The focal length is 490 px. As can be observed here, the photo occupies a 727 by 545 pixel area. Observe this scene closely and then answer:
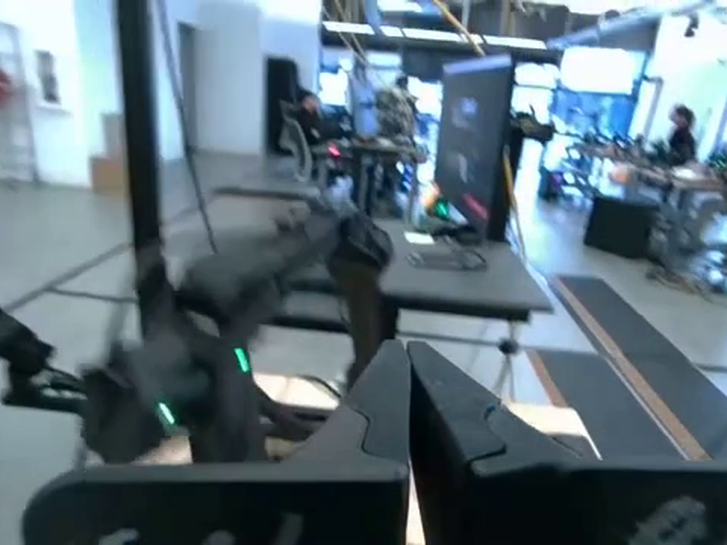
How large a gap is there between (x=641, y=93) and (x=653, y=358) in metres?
3.53

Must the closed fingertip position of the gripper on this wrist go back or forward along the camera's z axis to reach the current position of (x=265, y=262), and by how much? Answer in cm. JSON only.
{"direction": "forward", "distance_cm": 27.9}

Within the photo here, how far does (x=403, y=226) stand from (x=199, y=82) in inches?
207.86

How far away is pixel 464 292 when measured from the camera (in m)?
1.13

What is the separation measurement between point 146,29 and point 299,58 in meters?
5.61

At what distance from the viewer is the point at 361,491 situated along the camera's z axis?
3.5 cm

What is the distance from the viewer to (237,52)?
5795 mm

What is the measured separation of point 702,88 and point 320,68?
3984 millimetres

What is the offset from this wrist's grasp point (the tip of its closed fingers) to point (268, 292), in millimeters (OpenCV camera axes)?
(-83, -3, 274)

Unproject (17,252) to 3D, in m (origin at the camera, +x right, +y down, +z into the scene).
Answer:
(-2.584, -0.152, 3.652)

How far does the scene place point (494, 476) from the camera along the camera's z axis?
0.06 meters

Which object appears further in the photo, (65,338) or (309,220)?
(65,338)

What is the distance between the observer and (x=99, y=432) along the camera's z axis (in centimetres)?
31.7

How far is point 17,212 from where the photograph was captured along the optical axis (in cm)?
450.5

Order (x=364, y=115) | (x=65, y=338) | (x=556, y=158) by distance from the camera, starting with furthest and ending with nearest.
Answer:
(x=556, y=158)
(x=364, y=115)
(x=65, y=338)

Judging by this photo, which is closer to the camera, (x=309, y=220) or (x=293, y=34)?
(x=309, y=220)

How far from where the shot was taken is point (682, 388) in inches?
108.11

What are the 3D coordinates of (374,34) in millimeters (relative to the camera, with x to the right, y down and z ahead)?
(124, -2604, 5397)

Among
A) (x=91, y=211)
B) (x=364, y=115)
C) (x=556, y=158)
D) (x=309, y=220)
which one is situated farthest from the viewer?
(x=556, y=158)

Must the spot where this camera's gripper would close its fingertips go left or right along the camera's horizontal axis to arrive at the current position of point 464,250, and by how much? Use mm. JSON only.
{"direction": "right", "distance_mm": 280}

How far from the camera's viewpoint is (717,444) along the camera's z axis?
228.8cm

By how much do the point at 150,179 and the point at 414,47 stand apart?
534.9 cm

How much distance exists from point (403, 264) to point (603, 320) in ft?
9.17

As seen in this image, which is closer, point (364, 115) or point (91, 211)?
point (364, 115)

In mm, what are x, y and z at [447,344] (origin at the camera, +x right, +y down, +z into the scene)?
(510, 437, 3004)

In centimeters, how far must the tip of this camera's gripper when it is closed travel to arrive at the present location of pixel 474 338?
311.6

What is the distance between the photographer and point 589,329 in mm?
3371
